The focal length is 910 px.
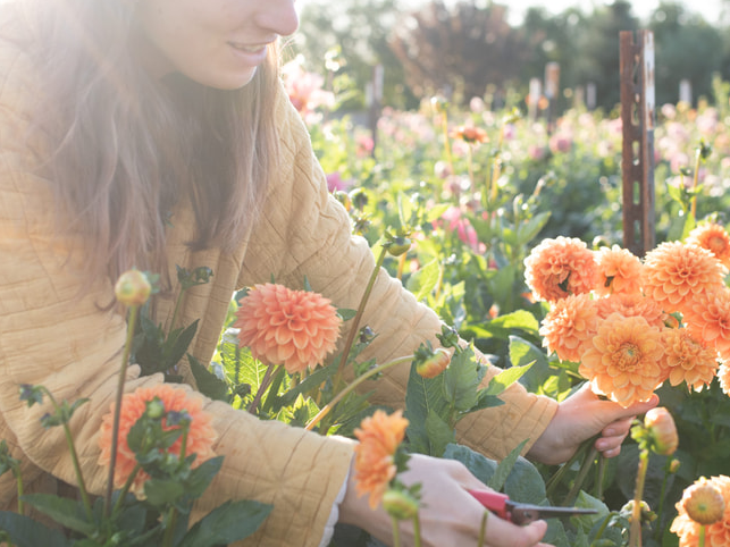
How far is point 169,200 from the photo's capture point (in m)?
1.23

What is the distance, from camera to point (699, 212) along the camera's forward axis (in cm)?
426

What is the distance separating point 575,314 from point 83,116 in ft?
2.08

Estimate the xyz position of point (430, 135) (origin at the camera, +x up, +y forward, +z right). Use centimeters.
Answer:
(118, 777, 57)

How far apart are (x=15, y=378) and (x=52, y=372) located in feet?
0.13

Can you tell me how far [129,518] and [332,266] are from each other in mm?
580

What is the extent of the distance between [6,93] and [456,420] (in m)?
0.66

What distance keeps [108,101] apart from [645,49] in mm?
1390

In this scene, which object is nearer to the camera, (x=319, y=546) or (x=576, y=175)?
(x=319, y=546)

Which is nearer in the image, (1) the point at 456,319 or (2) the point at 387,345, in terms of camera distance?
(2) the point at 387,345

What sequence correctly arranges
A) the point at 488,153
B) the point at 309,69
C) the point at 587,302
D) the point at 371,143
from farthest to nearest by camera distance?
the point at 371,143 > the point at 309,69 > the point at 488,153 > the point at 587,302

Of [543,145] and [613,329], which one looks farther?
[543,145]

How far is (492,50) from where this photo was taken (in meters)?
28.6

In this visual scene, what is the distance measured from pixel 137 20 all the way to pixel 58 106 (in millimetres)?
151

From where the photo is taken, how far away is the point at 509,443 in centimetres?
129

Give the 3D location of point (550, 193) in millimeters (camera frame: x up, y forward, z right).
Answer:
(462, 5184, 1070)

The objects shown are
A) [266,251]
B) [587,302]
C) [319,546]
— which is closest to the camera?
[319,546]

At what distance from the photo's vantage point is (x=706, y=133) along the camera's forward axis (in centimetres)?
758

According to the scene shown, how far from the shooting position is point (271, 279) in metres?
1.37

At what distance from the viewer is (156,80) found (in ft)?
3.84

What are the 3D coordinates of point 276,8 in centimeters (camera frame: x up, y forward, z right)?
(31, 108, -10)

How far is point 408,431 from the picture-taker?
116 centimetres

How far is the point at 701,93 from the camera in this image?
108ft
